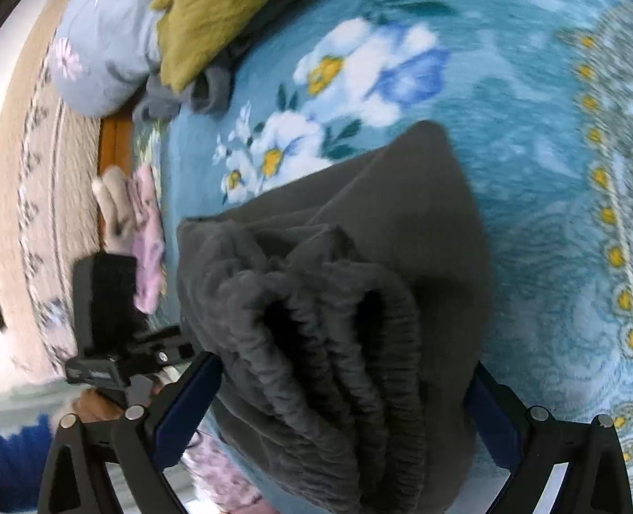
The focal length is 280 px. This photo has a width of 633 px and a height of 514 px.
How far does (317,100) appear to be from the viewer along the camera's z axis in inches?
6.15

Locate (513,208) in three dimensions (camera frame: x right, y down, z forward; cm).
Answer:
(7.6, -2.0, 8.7)

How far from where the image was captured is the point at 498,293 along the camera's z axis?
0.096 metres

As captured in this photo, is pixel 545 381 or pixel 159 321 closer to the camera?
pixel 545 381

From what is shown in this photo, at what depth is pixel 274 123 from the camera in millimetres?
191

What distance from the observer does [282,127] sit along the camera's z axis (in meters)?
0.185

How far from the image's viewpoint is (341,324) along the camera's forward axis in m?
0.089

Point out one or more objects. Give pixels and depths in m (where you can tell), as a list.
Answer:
- pink cloth [147,234]: 0.473 m
- garment [397,207]: 0.113 m
- blanket [531,136]: 0.076 m
- patterned rug [37,207]
- pale blue pillow [104,32]
- gathered elastic waistband [329,351]: 0.091 m

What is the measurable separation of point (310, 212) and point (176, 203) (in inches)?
13.08

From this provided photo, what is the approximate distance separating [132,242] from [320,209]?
475 millimetres

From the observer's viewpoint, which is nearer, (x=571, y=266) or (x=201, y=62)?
(x=571, y=266)

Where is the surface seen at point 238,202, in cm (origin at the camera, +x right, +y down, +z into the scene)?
(-7.3, -5.1, 24.8)

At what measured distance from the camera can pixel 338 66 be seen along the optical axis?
0.140 meters

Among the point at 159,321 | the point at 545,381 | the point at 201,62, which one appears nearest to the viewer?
the point at 545,381

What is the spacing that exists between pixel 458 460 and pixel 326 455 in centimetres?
7.2

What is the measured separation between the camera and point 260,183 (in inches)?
8.47

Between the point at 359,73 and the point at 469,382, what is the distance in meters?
0.164

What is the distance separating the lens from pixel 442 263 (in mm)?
103
